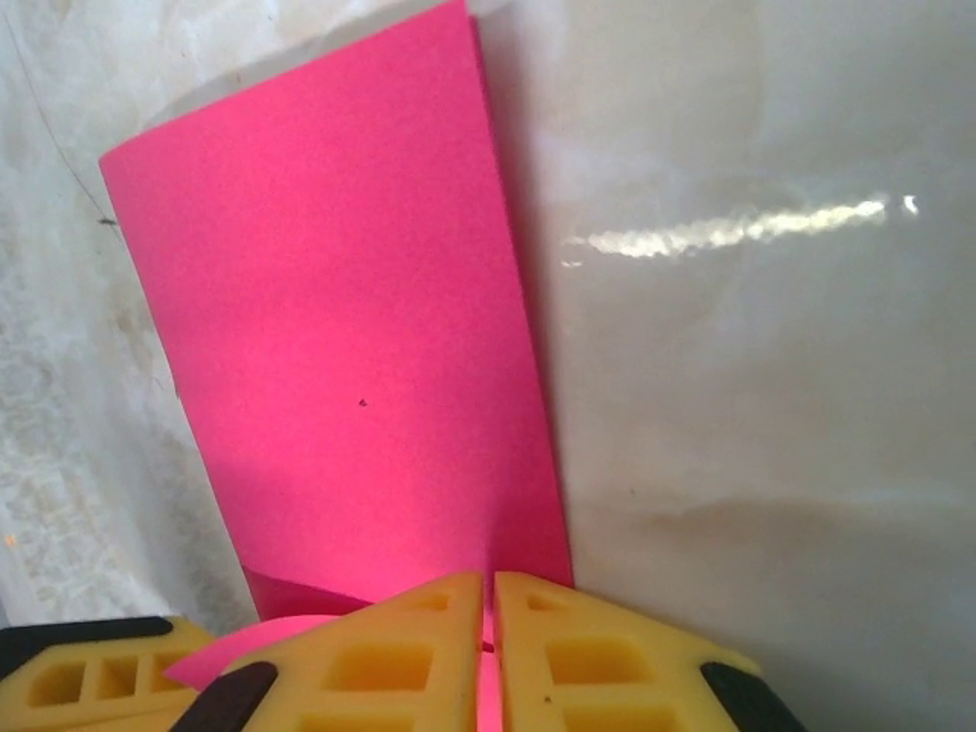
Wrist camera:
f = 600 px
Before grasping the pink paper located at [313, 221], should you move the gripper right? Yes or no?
No.

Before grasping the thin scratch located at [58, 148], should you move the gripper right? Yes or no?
No.

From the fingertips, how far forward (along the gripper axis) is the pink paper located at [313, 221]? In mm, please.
Around 27 mm.

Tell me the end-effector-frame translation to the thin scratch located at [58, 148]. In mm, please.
Left 115 mm, up 57 mm, forward 101 mm.

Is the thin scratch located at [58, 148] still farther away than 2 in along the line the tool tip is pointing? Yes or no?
Yes.

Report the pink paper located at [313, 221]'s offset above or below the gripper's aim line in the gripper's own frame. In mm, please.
Up 53 mm.

